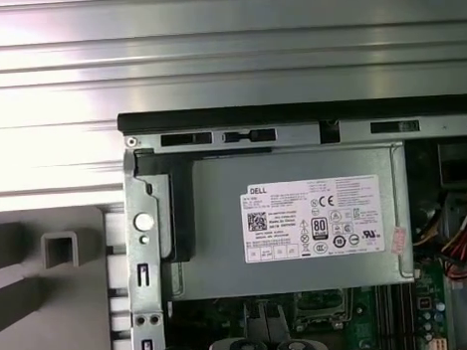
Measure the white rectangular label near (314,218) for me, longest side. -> approx. 7.7 centimetres
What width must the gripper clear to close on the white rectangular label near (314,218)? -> approx. 4.3 centimetres
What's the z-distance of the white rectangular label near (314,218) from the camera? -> approx. 21.7 centimetres
